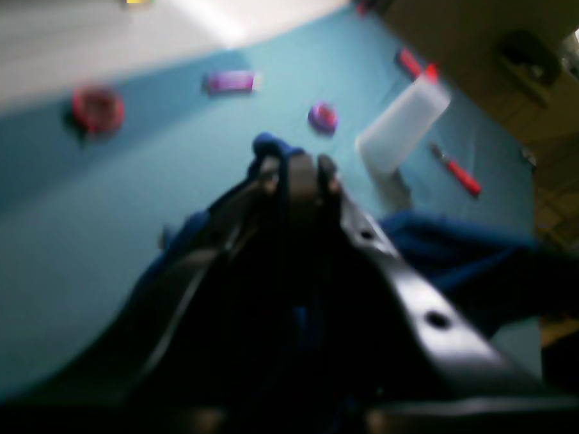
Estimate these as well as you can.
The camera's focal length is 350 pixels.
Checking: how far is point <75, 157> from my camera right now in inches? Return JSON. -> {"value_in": 13}
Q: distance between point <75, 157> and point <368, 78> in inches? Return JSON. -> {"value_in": 23}
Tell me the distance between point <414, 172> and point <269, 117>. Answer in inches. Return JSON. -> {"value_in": 11}
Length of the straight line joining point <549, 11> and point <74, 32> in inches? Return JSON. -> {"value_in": 65}
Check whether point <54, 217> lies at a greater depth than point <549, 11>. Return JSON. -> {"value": false}
